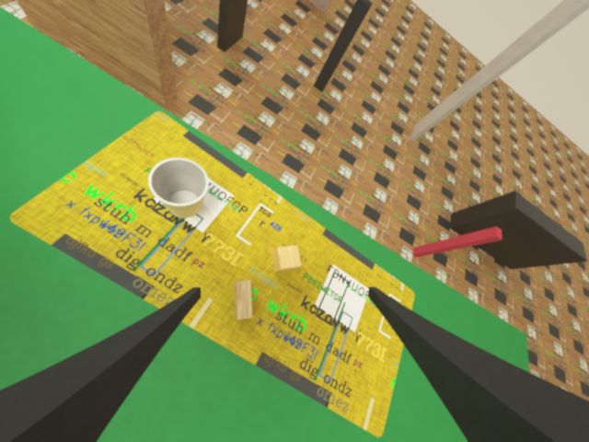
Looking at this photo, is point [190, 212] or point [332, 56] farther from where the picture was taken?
Point [332, 56].
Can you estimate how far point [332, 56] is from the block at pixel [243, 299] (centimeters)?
179.2 centimetres.
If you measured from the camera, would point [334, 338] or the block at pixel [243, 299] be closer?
The block at pixel [243, 299].
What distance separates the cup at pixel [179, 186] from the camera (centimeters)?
34.7 centimetres.
